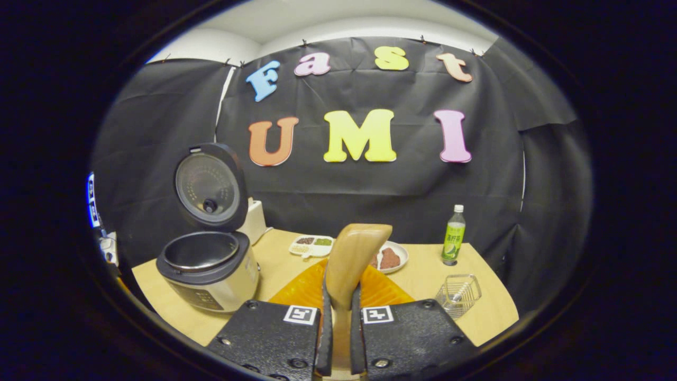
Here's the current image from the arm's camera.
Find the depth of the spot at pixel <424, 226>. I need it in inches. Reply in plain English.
The distance from the camera to the spot at pixel <424, 226> is 30.0 inches.

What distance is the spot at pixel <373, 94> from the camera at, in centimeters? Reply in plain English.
The camera sees the spot at pixel <373, 94> at a depth of 72.9 centimeters.

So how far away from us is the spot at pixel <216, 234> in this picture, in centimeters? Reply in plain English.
The distance between the lens and the spot at pixel <216, 234> is 35.1 centimeters.

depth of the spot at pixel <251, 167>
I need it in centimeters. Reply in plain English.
In camera coordinates, the spot at pixel <251, 167> has a depth of 87.7 centimeters.

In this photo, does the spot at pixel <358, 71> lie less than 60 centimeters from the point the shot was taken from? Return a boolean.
False

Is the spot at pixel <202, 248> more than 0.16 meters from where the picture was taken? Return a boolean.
True

